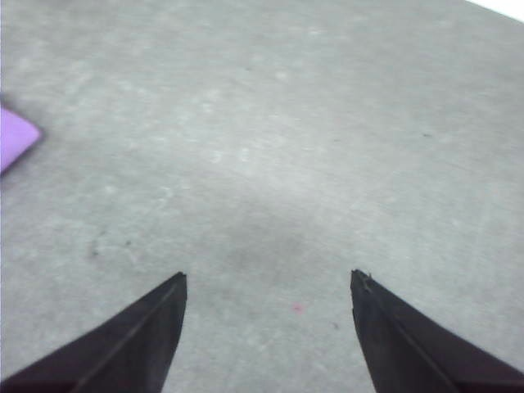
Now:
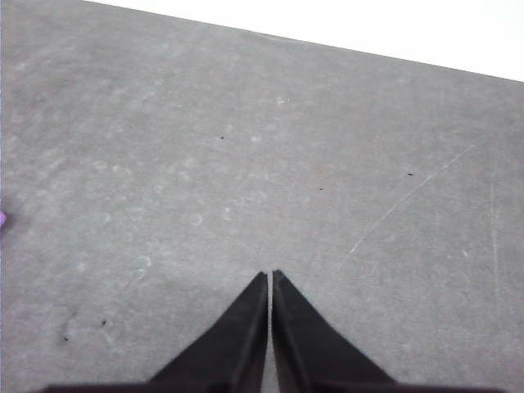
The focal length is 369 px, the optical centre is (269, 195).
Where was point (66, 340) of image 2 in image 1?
[96, 254]
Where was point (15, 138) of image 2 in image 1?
[42, 44]
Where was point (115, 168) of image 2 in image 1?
[141, 90]
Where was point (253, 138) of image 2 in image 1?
[279, 74]
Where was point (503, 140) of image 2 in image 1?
out of view
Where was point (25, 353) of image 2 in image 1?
[62, 261]
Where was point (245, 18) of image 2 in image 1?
out of view
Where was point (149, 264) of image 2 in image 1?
[169, 195]
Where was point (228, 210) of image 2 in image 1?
[245, 151]
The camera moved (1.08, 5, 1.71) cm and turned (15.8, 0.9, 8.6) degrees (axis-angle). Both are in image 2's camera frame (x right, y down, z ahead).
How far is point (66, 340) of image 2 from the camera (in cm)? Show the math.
Same point in image 1: (96, 254)
Lens distortion: small
Without the rotation = (96, 254) rotated by (-15.8, -0.9, -8.6) degrees = (91, 397)
Shift in y = 397 - 340 = 57 px
Pixels from centre = 397 - 195 = 202 px
Depth = (focal length * move down - pixels from centre * move ahead) / shift = (369 * 5 - 202 * 1.71) / 57 = (1845 - 345.42) / 57 = 1499.58 / 57 = 26.3 cm
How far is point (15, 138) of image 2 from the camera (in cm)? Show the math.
Same point in image 1: (42, 44)
Lens distortion: small
Without the rotation = (42, 44) rotated by (-15.8, -0.9, -8.6) degrees = (36, 185)
Shift in y = 185 - 138 = 47 px
Pixels from centre = 185 - 195 = -10 px
Depth = (focal length * move down - pixels from centre * move ahead) / shift = (369 * 5 - (-10) * 1.71) / 47 = (1845 - (-17.1)) / 47 = 1862.1 / 47 = 39.6 cm
